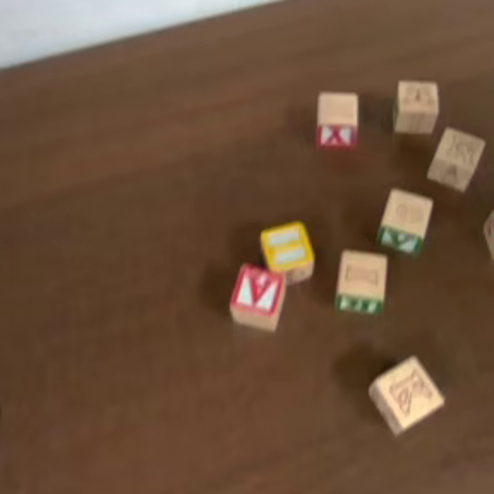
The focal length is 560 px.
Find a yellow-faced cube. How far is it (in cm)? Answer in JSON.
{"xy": [283, 239], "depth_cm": 38.0}
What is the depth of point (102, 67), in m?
0.516
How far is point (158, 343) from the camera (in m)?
0.378
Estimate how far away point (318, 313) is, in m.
0.385
